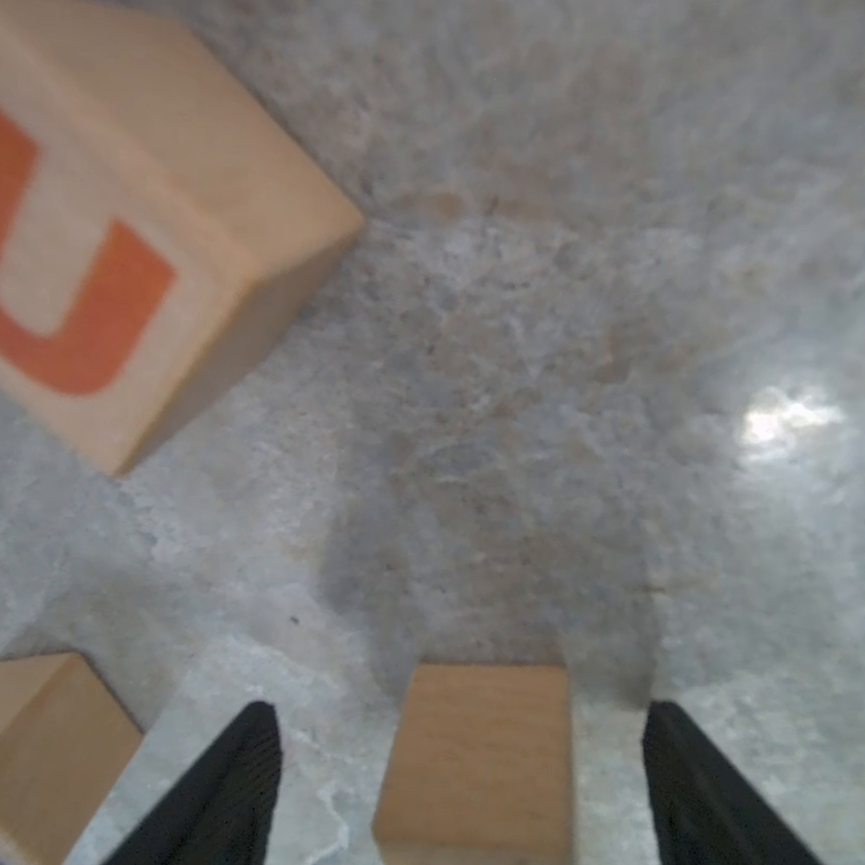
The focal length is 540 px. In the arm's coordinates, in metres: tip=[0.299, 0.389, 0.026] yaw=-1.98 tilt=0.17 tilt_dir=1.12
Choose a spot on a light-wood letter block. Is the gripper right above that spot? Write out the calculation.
Light-wood letter block: pixel (478, 758)
Spot straight below the gripper: (474, 730)
Error right in the picture ≈ 0.002 m
Error up in the picture ≈ 0.004 m
Picture right, in the arm's axes = (cos(yaw), sin(yaw)) = (cos(-1.98), sin(-1.98)) = (-0.398, -0.917)
Picture up, in the arm's axes = (-sin(yaw), cos(yaw)) = (0.917, -0.398)
Move = error right × picture right + error up × picture up = 0.002 × (-0.398, -0.917) + 0.004 × (0.917, -0.398) = (0.003, -0.003) m
New position = tip + move = (0.299, 0.389) + (0.003, -0.003) = (0.302, 0.386) m
Length of the move = √(0.003² + (-0.003)²) = 0.004 m
Lined up (within 0.02 m)? 0.004 < 0.02, so yes
